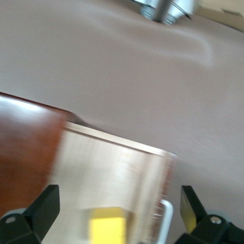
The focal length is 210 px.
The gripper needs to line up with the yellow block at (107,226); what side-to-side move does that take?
Left by 2.9 centimetres
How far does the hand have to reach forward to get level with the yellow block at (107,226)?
14.2 centimetres
